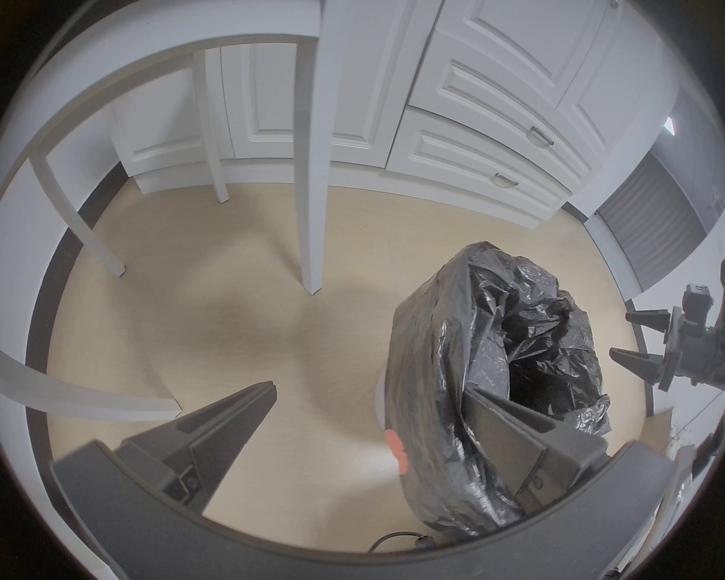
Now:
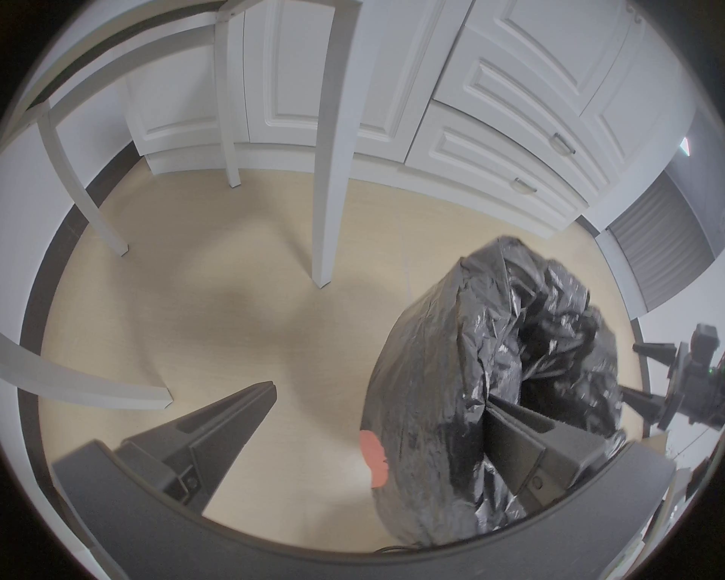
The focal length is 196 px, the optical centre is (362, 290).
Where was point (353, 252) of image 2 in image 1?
[341, 258]
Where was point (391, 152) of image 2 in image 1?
[371, 159]
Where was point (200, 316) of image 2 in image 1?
[201, 329]
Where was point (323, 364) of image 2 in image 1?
[320, 366]
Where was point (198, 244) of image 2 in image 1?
[193, 260]
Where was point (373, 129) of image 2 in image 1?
[353, 137]
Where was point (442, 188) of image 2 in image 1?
[424, 189]
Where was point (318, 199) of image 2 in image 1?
[303, 215]
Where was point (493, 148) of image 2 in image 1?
[470, 146]
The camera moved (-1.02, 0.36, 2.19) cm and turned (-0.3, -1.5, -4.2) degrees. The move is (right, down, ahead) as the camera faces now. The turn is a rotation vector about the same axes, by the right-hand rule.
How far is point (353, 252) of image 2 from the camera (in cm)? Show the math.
In image 1: (341, 258)
Lens distortion: small
With the camera's turn undone = (341, 258) rotated by (0.3, 1.5, 4.2) degrees = (349, 256)
Parallax in x = 349 - 353 = -4 px, too small to triangulate
Depth by eye ≈ 39.6 cm
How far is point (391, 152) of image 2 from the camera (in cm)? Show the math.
In image 1: (371, 159)
Lens distortion: too large to triangulate
Depth by eye ≈ 43.2 cm
